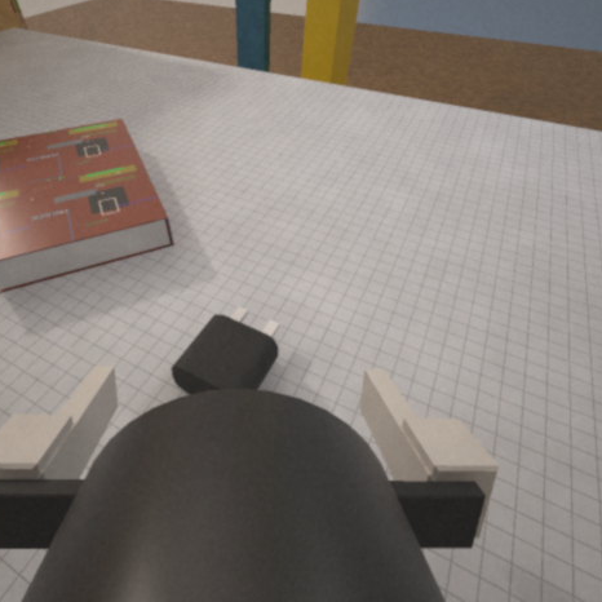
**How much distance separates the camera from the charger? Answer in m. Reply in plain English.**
About 0.204 meters from the camera.

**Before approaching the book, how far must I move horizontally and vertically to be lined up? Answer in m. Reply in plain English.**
I'd say 0.133 meters to the left and 0.065 meters up.

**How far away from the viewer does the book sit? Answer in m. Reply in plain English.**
The camera is 0.292 meters from the book.

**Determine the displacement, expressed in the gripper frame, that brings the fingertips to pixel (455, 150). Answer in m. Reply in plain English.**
It needs 0.223 meters to the right, 0.110 meters up and 0.274 meters forward.

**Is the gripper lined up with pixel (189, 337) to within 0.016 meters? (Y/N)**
N.

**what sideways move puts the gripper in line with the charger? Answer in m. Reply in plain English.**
It's 0.008 meters to the left.

